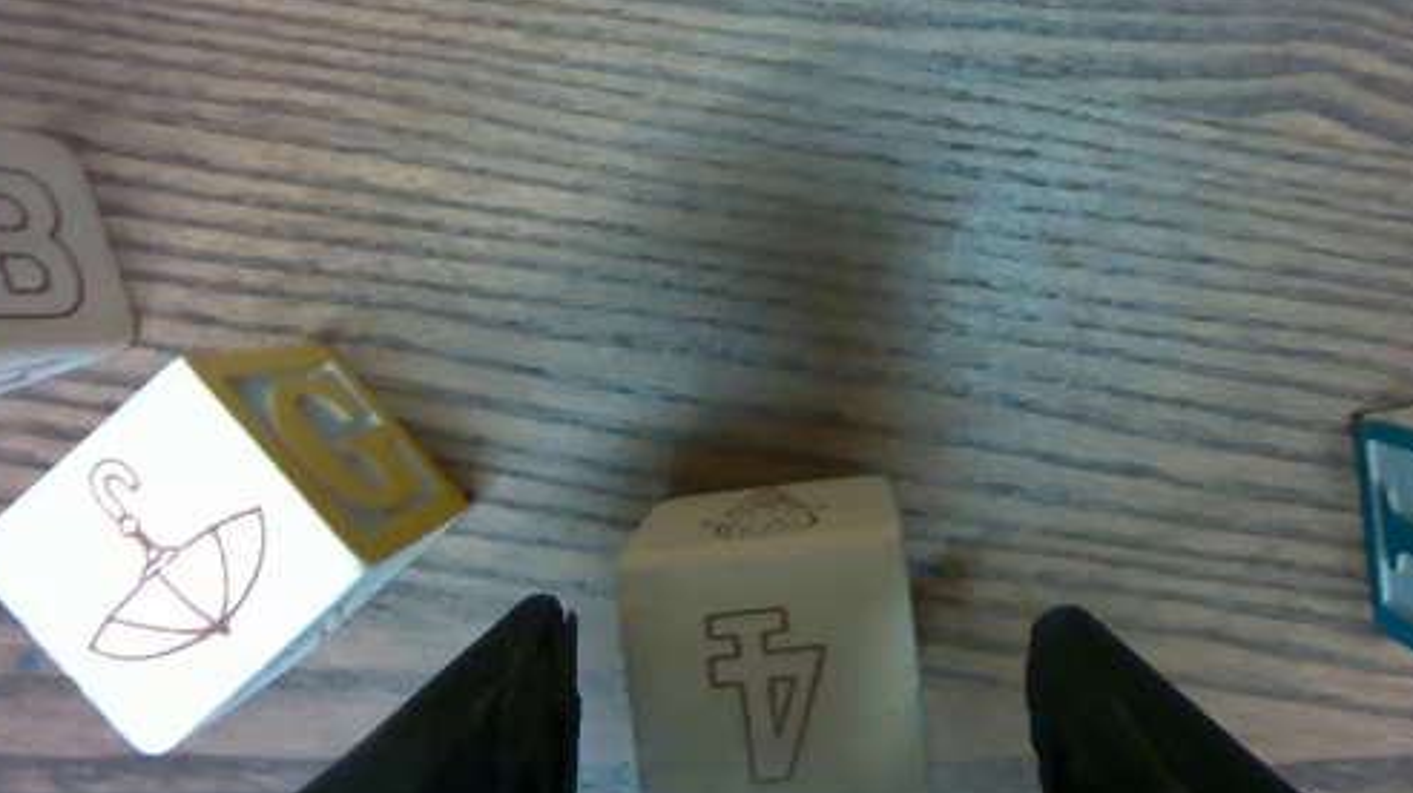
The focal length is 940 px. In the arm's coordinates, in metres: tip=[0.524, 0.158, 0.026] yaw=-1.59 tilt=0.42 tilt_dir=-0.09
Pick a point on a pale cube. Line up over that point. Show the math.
Pale cube: pixel (21, 294)
Spot straight below the gripper: (825, 651)
Gap right in the picture ≈ -0.094 m
Gap up in the picture ≈ 0.035 m
Picture right, in the arm's axes = (cos(yaw), sin(yaw)) = (cos(-1.59), sin(-1.59)) = (-0.019, -1.000)
Picture up, in the arm's axes = (-sin(yaw), cos(yaw)) = (1.000, -0.019)
Move = gap right × picture right + gap up × picture up = -0.094 × (-0.019, -1.000) + 0.035 × (1.000, -0.019) = (0.037, 0.093) m
New position = tip + move = (0.524, 0.158) + (0.037, 0.093) = (0.561, 0.251) m
Distance to move = √(0.037² + 0.093²) = 0.100 m
Lined up already (within 0.02 m)? 0.100 ≥ 0.02, so no
